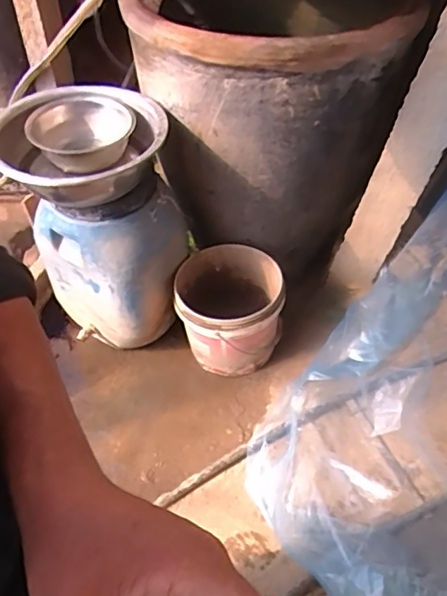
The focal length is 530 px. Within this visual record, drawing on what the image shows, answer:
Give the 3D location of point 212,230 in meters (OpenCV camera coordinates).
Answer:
(-0.033, -0.209, 1.640)

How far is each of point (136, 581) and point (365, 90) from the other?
129.0 cm

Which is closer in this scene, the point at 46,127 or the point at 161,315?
the point at 46,127

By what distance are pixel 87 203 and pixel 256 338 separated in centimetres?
57.4

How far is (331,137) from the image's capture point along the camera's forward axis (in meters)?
1.401

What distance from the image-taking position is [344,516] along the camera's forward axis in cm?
127.9

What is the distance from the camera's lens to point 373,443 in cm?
132.5

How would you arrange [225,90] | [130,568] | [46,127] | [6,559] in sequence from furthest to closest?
[46,127] > [225,90] > [6,559] > [130,568]

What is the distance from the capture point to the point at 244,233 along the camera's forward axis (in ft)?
5.235

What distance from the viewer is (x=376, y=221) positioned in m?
1.529

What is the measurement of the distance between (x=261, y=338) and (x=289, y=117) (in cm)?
59.4

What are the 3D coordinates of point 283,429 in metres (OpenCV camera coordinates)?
(0.158, 0.349, 1.402)

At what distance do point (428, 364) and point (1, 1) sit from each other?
1873 mm

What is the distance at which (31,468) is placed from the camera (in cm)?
27.2

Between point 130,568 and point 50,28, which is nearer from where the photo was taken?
point 130,568

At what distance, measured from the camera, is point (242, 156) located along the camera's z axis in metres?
1.375

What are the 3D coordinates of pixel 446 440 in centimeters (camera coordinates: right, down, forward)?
(58.0, 37.1, 136.6)

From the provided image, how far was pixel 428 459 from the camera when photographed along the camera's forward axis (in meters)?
1.332

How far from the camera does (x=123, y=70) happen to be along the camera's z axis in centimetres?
234.8

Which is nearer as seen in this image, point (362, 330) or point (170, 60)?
point (170, 60)

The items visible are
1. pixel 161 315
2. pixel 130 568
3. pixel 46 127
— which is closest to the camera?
pixel 130 568

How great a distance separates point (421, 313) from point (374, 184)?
0.389 metres

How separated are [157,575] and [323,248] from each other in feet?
5.008
